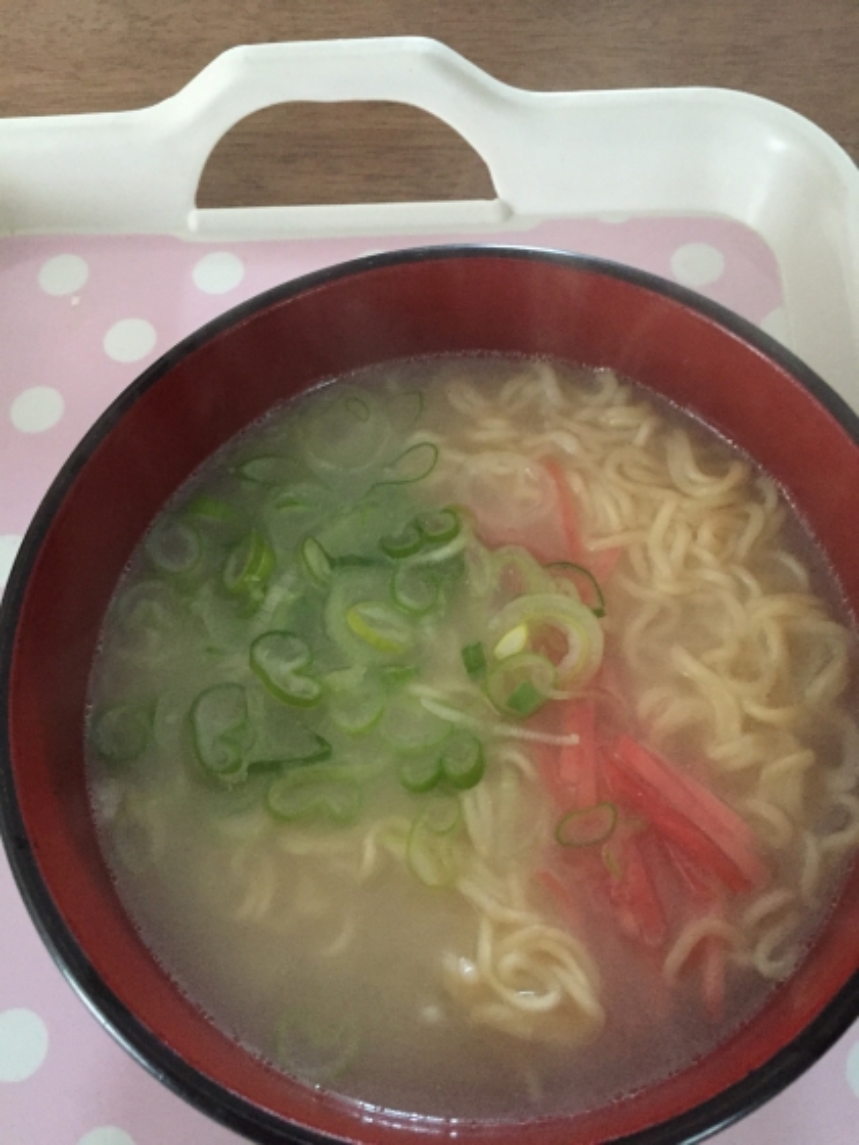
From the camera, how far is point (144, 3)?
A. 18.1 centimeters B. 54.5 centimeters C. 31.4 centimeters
B. 54.5 centimeters
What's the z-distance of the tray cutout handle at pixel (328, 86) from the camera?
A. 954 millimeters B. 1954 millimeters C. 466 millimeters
C. 466 millimeters
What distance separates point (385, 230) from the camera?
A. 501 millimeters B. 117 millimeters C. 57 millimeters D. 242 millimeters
A. 501 millimeters
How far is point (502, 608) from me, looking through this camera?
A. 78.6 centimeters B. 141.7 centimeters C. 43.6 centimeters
C. 43.6 centimeters
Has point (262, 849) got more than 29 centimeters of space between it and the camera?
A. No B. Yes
B. Yes
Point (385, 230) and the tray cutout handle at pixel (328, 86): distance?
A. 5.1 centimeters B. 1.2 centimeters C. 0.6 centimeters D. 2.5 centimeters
A. 5.1 centimeters
